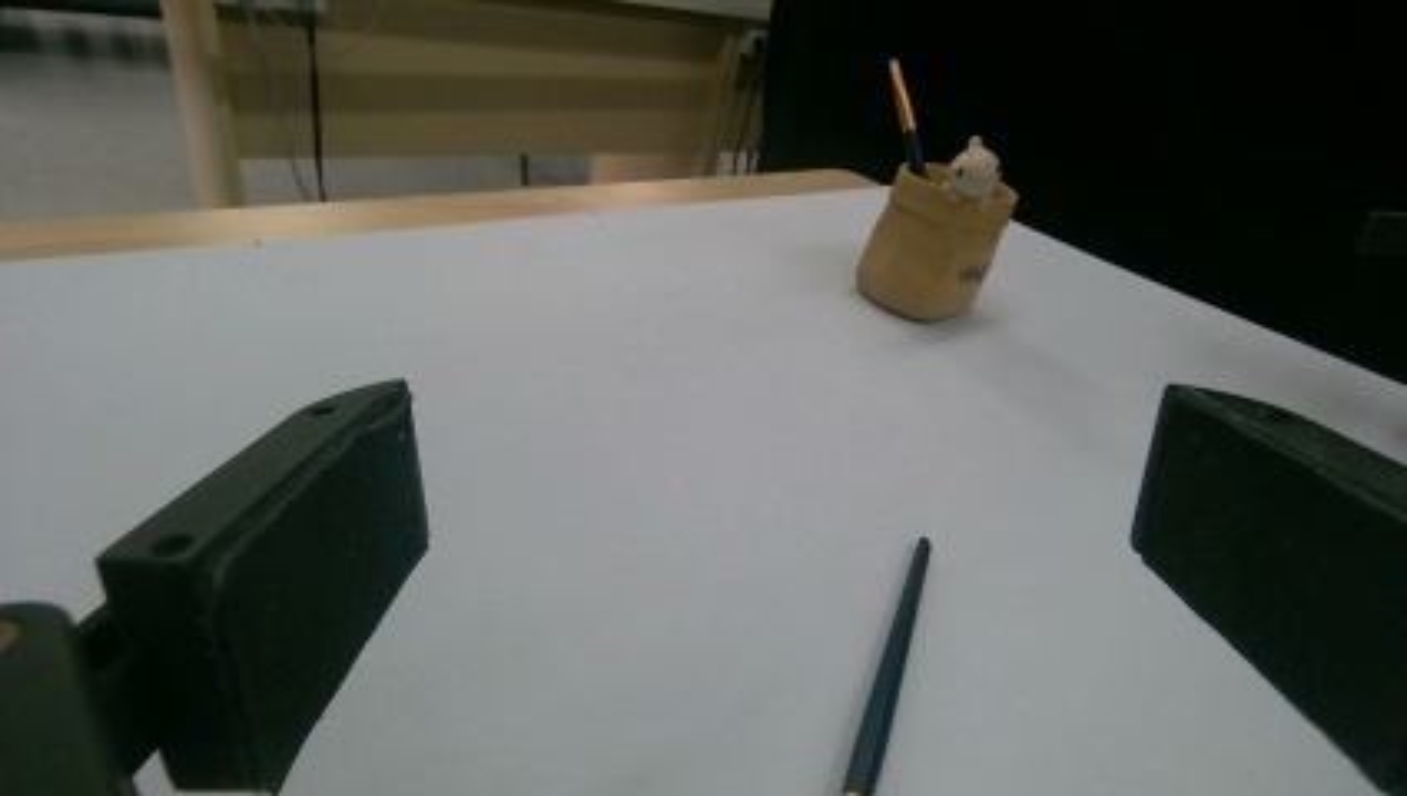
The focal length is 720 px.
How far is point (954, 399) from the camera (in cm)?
36.5
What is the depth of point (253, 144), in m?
1.347
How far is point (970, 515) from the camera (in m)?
0.288
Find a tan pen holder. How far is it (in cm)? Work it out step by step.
Position in the image: (930, 250)
Edges: (904, 316), (951, 199)
Span in the image = √((951 − 904)² + (316 − 199)²) = 126 px
Actual span ≈ 7.1 cm
Depth = focal length × actual span ÷ span in the image = 720 × 7.1 ÷ 126 = 40.6 cm
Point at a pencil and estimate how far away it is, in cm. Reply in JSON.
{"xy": [871, 737], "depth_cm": 18.8}
